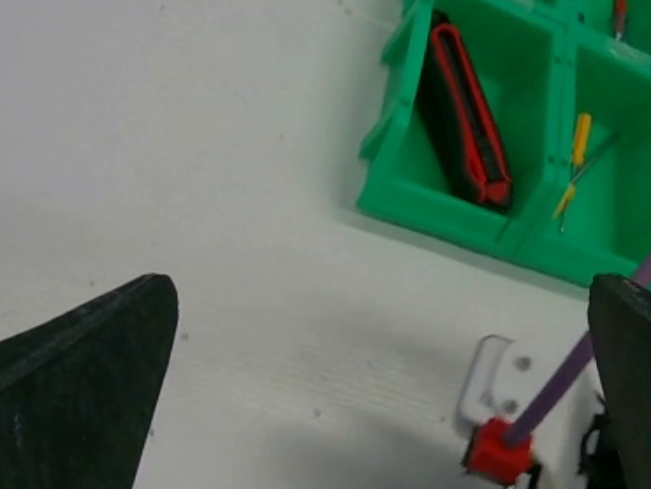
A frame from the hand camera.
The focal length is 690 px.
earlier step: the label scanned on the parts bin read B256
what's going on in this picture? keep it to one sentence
a gripper's two dark fingers are over a white surface, with green bins holding some small tools at the top right and a red piece with a purple strip at the bottom right.
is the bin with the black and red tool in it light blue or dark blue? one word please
green
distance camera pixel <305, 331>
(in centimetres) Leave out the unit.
44.4
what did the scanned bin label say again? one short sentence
the bin label read B256.
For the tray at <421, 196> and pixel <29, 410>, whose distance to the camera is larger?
tray at <421, 196>
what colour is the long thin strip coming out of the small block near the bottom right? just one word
purple
